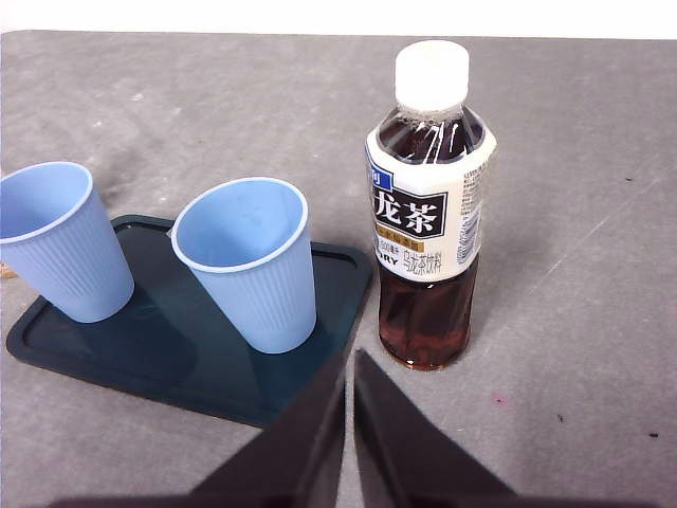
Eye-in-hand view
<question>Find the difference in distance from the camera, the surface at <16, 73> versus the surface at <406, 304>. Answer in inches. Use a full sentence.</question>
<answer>Along the optical axis, the surface at <16, 73> is offset behind the surface at <406, 304> by 17.0 inches.</answer>
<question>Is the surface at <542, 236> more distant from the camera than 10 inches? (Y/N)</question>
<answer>Y</answer>
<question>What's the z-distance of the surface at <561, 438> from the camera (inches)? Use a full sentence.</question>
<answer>The camera sees the surface at <561, 438> at a depth of 11.4 inches.</answer>
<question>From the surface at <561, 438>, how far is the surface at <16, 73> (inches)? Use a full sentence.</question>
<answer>The surface at <561, 438> and the surface at <16, 73> are 33.1 inches apart.</answer>
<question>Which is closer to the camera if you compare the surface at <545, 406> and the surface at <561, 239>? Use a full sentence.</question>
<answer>Between the surface at <561, 239> and the surface at <545, 406>, the nearer to the camera turns out to be the surface at <545, 406>.</answer>
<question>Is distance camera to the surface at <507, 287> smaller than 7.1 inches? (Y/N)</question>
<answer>N</answer>
